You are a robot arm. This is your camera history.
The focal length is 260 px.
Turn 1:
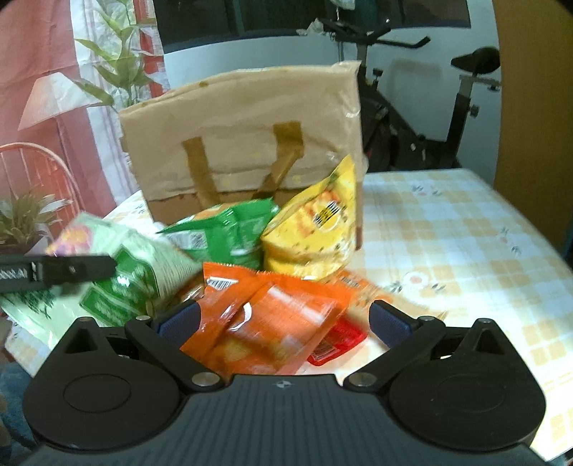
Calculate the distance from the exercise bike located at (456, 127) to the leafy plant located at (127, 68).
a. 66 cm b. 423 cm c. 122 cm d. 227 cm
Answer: c.
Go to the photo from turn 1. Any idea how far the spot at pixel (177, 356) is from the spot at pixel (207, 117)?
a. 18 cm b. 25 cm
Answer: b.
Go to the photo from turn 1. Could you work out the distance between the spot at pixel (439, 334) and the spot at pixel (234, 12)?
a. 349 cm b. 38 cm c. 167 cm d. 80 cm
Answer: c.
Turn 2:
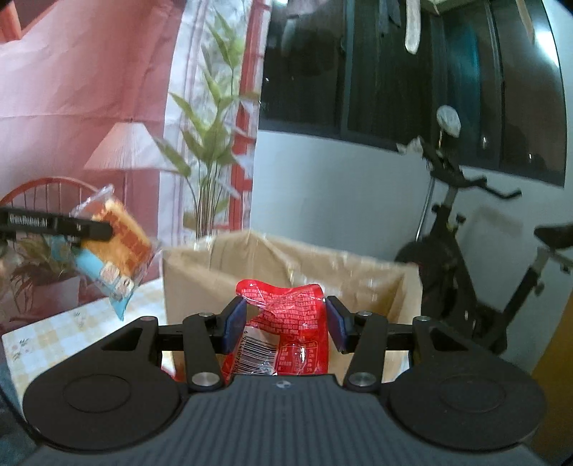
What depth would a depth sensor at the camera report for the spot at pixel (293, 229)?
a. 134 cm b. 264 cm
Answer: a.
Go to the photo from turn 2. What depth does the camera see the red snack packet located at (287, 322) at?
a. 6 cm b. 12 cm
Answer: b.
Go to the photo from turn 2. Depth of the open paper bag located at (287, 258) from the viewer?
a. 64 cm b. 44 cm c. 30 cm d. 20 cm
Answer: b.
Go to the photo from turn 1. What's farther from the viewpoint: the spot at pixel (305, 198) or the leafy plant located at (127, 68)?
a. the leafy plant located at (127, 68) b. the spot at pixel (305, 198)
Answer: a.
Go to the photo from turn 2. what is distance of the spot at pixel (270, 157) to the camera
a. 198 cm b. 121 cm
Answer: b.
